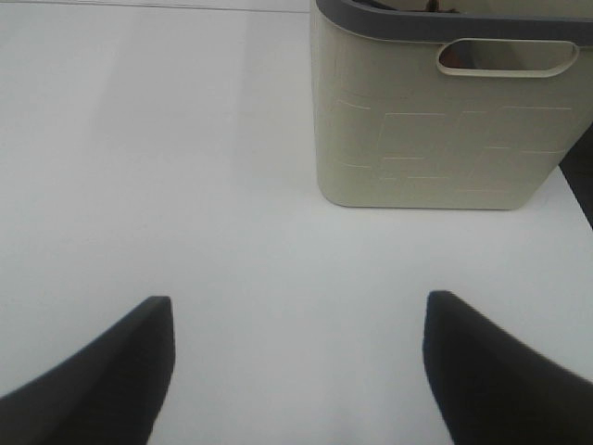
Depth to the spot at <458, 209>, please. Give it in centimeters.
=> 45.9
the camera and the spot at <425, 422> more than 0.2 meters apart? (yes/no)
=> Yes
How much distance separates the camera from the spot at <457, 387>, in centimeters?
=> 10.2
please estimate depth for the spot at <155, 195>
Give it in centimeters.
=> 45.8
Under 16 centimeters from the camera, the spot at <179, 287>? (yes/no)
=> No
